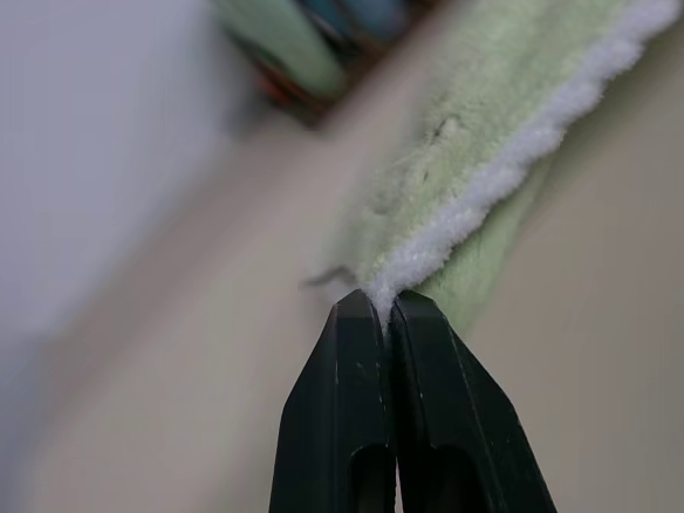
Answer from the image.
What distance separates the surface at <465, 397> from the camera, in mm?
Roughly 65 mm from the viewpoint.
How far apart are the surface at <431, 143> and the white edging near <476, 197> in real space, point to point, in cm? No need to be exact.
It's about 2 cm.
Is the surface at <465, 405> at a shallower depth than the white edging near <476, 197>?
yes
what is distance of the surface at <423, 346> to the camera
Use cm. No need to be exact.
I'd estimate 7 cm.
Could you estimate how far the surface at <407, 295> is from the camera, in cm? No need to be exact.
Estimated at 8 cm.
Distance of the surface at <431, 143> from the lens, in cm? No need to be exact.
11 cm or so.
